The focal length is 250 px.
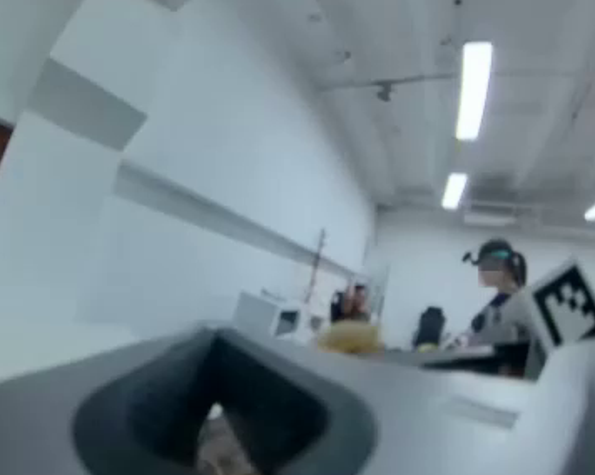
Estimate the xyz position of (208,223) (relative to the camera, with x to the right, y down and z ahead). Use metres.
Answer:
(-0.554, -0.084, 1.512)

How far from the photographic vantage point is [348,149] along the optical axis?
356.4 centimetres

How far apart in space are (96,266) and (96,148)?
0.555 m

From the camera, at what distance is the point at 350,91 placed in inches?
95.70

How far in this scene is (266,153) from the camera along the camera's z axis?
1731mm

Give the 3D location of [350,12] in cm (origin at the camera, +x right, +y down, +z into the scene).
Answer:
(58.4, -183.2, 172.1)

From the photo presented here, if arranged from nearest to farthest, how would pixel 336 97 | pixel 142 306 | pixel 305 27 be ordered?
pixel 142 306 < pixel 305 27 < pixel 336 97

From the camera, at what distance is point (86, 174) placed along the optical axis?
666 mm

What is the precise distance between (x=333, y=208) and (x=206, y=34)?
236.9 centimetres

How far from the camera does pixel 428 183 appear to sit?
178.76 inches

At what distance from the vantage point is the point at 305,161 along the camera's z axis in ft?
7.605

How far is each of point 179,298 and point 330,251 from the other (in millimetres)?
2112

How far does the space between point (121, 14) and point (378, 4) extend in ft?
6.643

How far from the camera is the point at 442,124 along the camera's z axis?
3.017 meters

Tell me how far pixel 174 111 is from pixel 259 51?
0.995 meters

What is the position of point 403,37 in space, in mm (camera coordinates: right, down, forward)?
(1079, -1704, 1914)

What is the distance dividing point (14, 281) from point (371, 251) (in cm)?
570.8

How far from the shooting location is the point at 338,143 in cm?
312.6

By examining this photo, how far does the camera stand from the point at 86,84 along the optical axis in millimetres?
501

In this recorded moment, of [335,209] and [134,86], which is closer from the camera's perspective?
[134,86]

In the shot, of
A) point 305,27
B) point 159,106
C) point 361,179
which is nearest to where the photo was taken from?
point 159,106

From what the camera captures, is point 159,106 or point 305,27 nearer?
point 159,106

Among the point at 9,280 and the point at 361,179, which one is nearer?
the point at 9,280
